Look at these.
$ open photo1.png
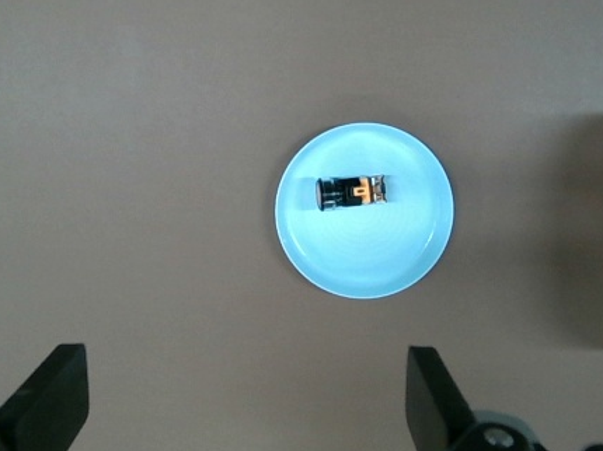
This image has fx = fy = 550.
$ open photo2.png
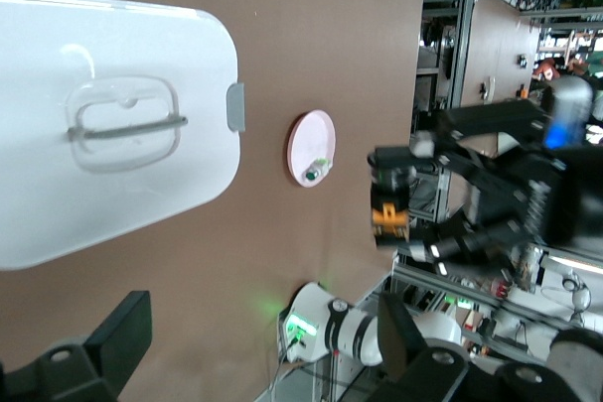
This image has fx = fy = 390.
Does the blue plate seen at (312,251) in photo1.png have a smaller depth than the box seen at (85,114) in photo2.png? no
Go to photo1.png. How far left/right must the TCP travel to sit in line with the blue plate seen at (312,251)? 4.3 cm right
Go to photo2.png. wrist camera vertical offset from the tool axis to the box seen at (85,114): 9.5 cm up
